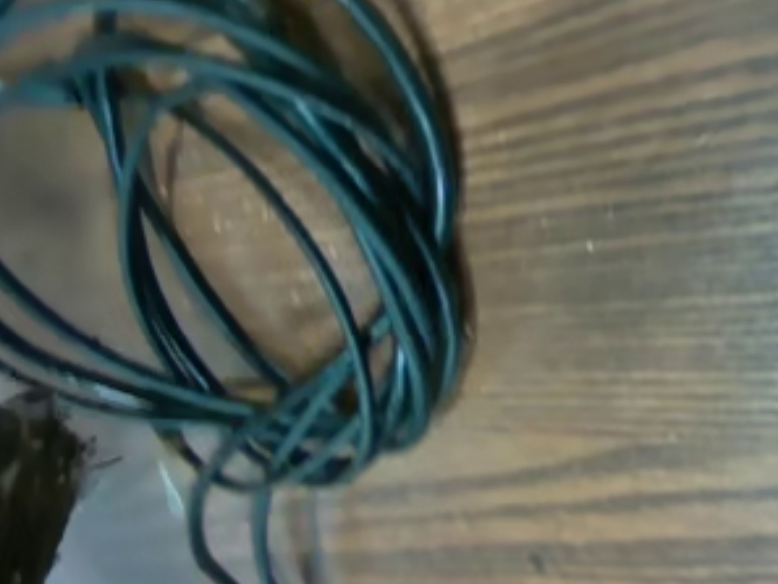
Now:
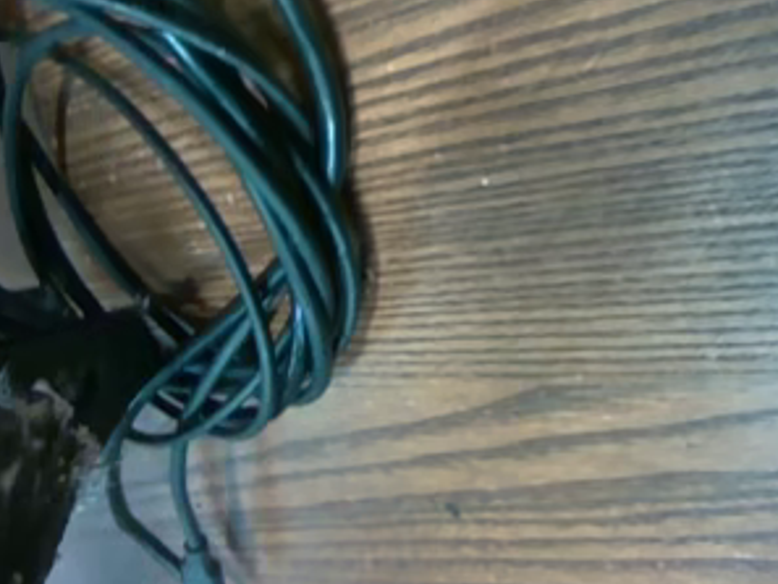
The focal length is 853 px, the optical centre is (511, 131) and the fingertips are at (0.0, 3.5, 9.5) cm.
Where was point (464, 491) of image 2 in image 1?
[550, 543]
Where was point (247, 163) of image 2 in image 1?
[360, 216]
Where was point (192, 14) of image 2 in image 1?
[311, 78]
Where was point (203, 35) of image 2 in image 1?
[321, 98]
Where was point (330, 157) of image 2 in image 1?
[439, 216]
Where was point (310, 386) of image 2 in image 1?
[405, 436]
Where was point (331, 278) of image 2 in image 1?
[433, 330]
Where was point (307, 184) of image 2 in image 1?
[416, 241]
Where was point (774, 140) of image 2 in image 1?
out of view
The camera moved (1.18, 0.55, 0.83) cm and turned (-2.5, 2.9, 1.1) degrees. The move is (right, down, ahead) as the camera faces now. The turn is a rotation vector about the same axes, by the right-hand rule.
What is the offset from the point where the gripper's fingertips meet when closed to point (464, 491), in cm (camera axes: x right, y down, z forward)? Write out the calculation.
Same point in image 1: (550, 543)
Lens distortion: small
With the camera's turn undone = (550, 543) rotated by (2.5, -2.9, -1.1) degrees = (514, 497)
Parallax in x = 514 - 464 = 50 px
Pixels from centre = 514 - 511 = 3 px
Depth = (focal length × move right - pixels from centre × move ahead) / parallax = (853 × 1.18 - 3 × 0.83) / 50 = (1006.54 - 2.49) / 50 = 1004.05 / 50 = 20.1 cm
Right of the camera = (x - centre x) × depth / focal length = (464 - 511) × 20.1 / 853 = -1.1 cm
Down from the camera = (y - centre y) × depth / focal length = (491 - 131) × 20.1 / 853 = 8.5 cm
Offset = (right, down, depth) - fingertips = (-1.1, 8.5, 20.1) - (0.0, 3.5, 9.5) = (-1.1, 5.0, 10.6) cm
Is that point where the fingertips would close? no
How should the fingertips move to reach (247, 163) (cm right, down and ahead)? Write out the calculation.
Same point in image 1: (360, 216)
Lens distortion: small
With the camera's turn undone = (360, 216) rotated by (2.5, -2.9, -1.1) degrees = (317, 183)
Parallax in x = 317 - 247 = 70 px
Pixels from centre = 317 - 511 = -194 px
Depth = (focal length × move right - pixels from centre × move ahead) / parallax = (853 × 1.18 - (-194) × 0.83) / 70 = (1006.54 - (-161.02)) / 70 = 1167.56 / 70 = 16.7 cm
Right of the camera = (x - centre x) × depth / focal length = (247 - 511) × 16.7 / 853 = -5.2 cm
Down from the camera = (y - centre y) × depth / focal length = (163 - 131) × 16.7 / 853 = 0.6 cm
Offset = (right, down, depth) - fingertips = (-5.2, 0.6, 16.7) - (0.0, 3.5, 9.5) = (-5.2, -2.9, 7.2) cm
Is that point where the fingertips would close? no
